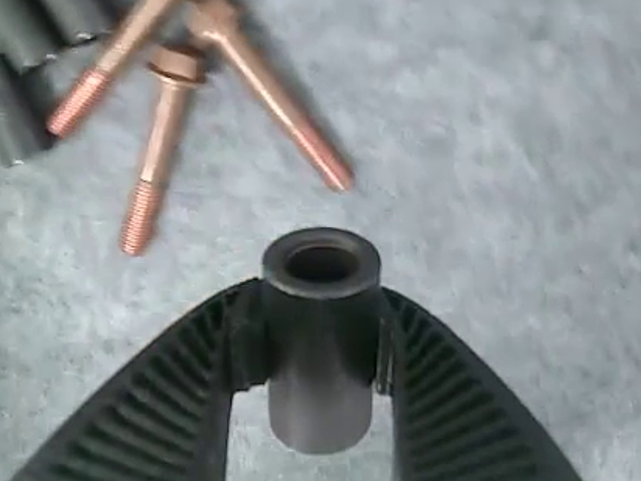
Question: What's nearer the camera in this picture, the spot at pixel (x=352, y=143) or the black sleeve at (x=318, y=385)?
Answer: the black sleeve at (x=318, y=385)

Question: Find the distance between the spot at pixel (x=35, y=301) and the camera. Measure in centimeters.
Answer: 26.6 centimeters

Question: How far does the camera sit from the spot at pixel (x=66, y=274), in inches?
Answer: 10.3 inches

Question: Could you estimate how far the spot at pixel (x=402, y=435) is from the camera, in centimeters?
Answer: 9.8 centimeters

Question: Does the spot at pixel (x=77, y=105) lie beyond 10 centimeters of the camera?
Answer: yes

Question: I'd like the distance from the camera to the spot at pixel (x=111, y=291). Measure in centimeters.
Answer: 26.2 centimeters

